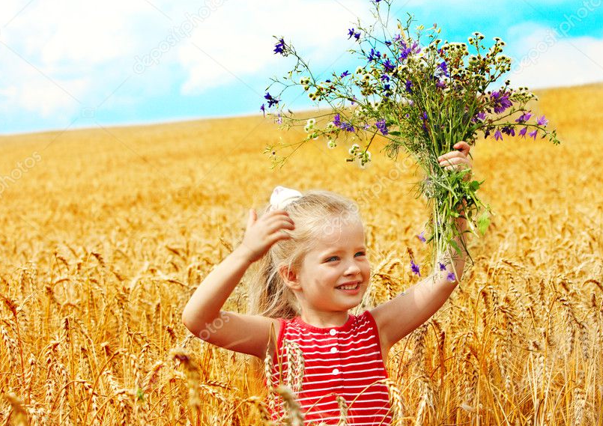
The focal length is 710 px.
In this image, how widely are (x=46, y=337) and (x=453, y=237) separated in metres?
2.18

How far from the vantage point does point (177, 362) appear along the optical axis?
7.85 ft

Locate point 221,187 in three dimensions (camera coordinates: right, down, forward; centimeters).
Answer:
(-193, -61, 1729)

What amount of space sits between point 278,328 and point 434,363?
0.84 metres

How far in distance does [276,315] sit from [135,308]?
1768mm

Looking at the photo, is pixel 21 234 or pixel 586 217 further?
pixel 21 234

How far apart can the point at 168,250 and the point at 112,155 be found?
29659mm

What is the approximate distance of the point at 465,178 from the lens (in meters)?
2.15

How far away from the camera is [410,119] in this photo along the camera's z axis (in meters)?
2.27

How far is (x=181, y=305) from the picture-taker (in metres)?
4.03

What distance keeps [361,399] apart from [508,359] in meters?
0.91

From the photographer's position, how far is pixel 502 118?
91.5 inches

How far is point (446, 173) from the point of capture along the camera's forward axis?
2.13m

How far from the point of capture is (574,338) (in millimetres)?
2799

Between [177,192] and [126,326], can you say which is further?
[177,192]

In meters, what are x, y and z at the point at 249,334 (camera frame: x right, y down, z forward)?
(-0.16, 0.37, 2.15)

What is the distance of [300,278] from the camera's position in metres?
2.19

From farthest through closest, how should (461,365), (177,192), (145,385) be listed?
(177,192) > (461,365) > (145,385)

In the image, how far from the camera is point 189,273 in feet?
13.7

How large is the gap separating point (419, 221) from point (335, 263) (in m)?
4.88

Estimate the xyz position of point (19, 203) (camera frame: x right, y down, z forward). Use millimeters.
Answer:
(-6775, -229, 17479)

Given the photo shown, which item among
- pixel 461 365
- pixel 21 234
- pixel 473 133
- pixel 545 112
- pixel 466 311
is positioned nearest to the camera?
pixel 473 133

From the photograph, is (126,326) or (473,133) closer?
(473,133)
